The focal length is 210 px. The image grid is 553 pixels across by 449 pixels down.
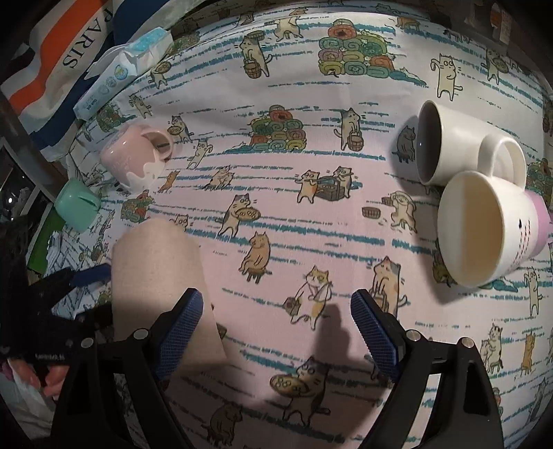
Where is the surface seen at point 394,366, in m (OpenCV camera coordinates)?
(0.043, 0.049, 0.057)

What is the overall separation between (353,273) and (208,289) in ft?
0.387

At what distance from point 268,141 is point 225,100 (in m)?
0.077

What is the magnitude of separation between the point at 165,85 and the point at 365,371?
358mm

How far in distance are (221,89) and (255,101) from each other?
45 mm

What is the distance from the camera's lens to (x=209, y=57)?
165mm

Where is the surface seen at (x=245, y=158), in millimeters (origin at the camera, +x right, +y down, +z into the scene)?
(-38, -92, 249)

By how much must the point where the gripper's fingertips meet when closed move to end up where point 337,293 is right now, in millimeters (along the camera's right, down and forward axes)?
(42, 7, 14)

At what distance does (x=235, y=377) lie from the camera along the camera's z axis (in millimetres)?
127

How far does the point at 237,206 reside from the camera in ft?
0.691

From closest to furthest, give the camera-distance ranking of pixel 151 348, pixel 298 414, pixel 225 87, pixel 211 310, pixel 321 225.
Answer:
pixel 151 348 → pixel 298 414 → pixel 211 310 → pixel 321 225 → pixel 225 87

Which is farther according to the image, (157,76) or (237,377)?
(157,76)

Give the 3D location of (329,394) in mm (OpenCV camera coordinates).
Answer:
(35, 106, 106)

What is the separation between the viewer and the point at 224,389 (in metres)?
0.123

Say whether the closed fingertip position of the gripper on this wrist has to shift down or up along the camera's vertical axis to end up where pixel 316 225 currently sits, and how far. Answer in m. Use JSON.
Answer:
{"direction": "up", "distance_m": 0.043}

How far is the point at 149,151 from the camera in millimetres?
263

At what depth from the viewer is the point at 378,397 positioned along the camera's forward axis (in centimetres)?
9.6

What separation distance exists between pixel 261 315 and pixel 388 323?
0.316ft

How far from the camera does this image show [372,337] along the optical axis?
0.080 meters

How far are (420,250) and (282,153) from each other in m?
0.180

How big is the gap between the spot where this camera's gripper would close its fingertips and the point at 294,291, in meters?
0.027

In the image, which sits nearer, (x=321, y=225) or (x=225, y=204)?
(x=321, y=225)

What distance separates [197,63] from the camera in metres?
0.172

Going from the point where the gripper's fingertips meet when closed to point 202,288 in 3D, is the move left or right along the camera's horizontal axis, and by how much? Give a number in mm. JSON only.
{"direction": "left", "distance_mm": 60}

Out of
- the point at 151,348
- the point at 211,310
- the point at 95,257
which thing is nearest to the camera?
the point at 151,348

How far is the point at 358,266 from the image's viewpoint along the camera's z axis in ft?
0.491

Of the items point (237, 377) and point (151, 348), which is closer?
point (151, 348)
